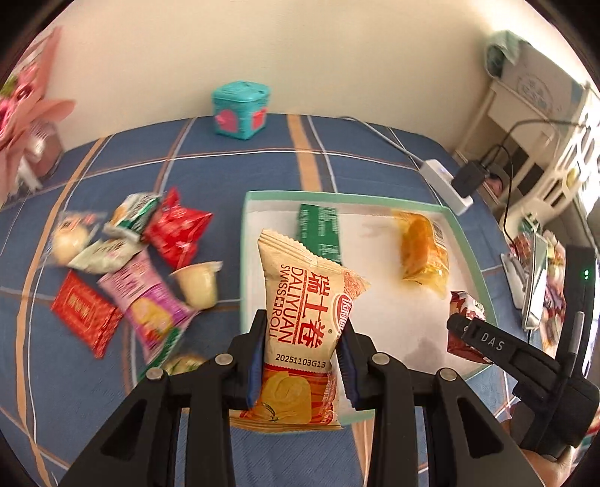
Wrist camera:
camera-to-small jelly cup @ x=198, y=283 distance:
17.9 cm
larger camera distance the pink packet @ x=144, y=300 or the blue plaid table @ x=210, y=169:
the blue plaid table
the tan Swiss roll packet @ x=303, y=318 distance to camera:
9.6 cm
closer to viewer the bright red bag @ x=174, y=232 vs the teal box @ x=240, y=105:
the bright red bag
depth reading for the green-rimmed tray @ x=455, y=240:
27.9 cm
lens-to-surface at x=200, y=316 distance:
19.1 cm
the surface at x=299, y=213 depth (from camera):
23.8 cm
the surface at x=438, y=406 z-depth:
5.3 cm
